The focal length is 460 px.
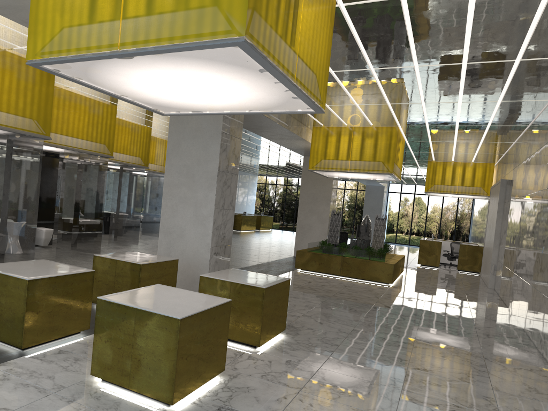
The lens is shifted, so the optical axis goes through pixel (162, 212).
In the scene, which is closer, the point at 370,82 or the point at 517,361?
the point at 517,361

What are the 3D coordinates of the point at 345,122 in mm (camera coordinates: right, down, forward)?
(6732, -3322, 16823)

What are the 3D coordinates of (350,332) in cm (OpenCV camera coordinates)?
(407, 260, 994)

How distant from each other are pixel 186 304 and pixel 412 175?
34.3 metres

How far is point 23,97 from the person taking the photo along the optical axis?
39.5ft

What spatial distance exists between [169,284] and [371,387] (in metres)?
4.70

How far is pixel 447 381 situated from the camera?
743 centimetres

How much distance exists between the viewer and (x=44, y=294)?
710 centimetres

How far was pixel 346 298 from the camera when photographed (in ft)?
45.1

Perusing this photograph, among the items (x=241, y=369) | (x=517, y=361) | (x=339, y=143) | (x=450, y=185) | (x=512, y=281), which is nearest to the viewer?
(x=241, y=369)

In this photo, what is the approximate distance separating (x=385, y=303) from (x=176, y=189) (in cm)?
721

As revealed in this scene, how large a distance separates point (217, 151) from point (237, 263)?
8.63 metres

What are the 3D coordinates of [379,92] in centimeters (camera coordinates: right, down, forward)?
(588, -324, 1237)

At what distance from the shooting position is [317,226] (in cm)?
2389

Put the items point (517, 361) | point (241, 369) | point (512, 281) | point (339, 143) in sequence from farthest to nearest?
1. point (339, 143)
2. point (512, 281)
3. point (517, 361)
4. point (241, 369)

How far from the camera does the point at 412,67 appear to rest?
33.0 feet

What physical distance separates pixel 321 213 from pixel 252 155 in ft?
29.8

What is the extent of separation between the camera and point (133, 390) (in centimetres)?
573

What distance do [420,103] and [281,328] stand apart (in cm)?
847

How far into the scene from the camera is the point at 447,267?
2634cm

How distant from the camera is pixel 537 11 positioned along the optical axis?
7.06m

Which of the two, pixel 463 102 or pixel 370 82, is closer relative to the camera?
pixel 370 82
